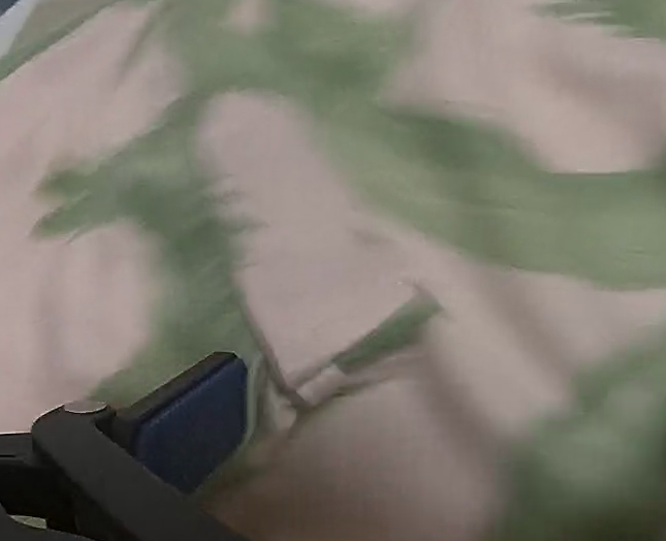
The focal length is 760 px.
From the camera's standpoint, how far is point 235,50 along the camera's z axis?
270mm

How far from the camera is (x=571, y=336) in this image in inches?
6.83

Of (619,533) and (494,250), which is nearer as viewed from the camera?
(619,533)

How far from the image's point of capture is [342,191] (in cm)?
21.9

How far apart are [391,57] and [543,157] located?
6.9 centimetres

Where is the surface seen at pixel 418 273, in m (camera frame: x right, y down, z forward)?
(0.022, 0.001, 0.196)

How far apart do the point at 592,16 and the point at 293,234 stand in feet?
0.41

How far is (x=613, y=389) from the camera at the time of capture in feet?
0.53

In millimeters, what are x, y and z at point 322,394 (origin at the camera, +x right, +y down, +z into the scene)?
(-3, 29, 178)

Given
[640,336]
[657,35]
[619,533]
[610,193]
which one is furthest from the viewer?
[657,35]

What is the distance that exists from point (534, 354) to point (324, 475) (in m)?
0.06

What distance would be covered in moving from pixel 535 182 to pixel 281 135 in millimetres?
80

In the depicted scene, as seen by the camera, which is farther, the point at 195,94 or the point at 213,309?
the point at 195,94

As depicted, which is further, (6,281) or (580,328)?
(6,281)

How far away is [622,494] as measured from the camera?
0.489ft

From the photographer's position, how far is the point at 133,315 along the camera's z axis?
0.673 feet

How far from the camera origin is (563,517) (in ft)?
0.49

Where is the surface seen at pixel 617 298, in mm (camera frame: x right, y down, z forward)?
(68, 8, 177)

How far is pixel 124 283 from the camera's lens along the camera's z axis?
0.21 m

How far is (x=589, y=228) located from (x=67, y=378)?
0.470 feet

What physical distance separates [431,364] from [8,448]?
0.11 meters

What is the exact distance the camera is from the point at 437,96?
0.23 m

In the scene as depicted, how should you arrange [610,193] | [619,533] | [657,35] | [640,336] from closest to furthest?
[619,533] → [640,336] → [610,193] → [657,35]
